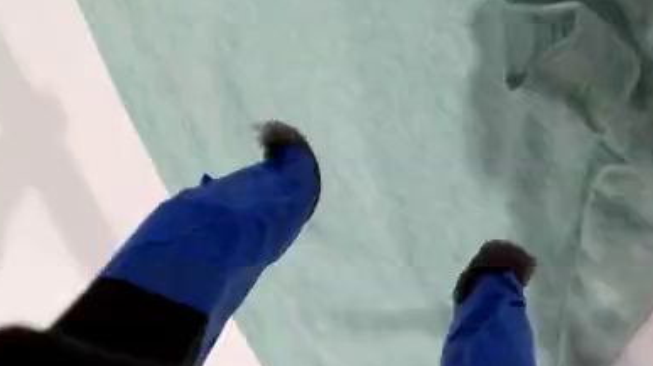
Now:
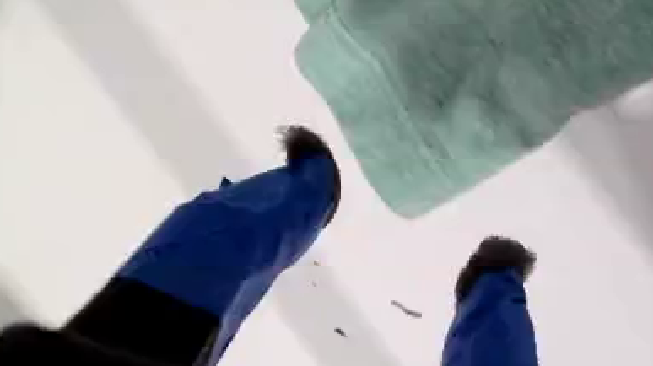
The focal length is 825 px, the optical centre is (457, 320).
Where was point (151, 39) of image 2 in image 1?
[103, 204]
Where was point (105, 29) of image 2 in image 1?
[76, 196]
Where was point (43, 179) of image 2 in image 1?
[7, 293]
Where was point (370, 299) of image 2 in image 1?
out of view
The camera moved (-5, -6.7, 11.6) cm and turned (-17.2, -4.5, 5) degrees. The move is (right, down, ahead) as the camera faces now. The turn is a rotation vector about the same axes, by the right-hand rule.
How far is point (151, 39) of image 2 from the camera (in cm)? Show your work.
Same point in image 1: (103, 204)
Lens distortion: small
With the camera's turn undone = (103, 204) rotated by (17.2, 4.5, -5) degrees = (131, -28)
Disparity in y = -28 - 39 = -67 px
Pixels from centre = -28 - 320 = -348 px
Depth = (focal length · move down - pixels from centre · move ahead) / disparity = (825 · (-6.7) - (-348) · 11.6) / (-67) = (-5527.5 - (-4036.8)) / (-67) = -1490.7 / (-67) = 22.2 cm
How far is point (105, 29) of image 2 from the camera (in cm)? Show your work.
Same point in image 1: (76, 196)
Lens distortion: small
With the camera's turn undone = (76, 196) rotated by (17.2, 4.5, -5) degrees = (102, -34)
Disparity in y = -34 - 29 = -63 px
Pixels from centre = -34 - 320 = -354 px
Depth = (focal length · move down - pixels from centre · move ahead) / disparity = (825 · (-6.7) - (-354) · 11.6) / (-63) = (-5527.5 - (-4106.4)) / (-63) = -1421.1 / (-63) = 22.6 cm
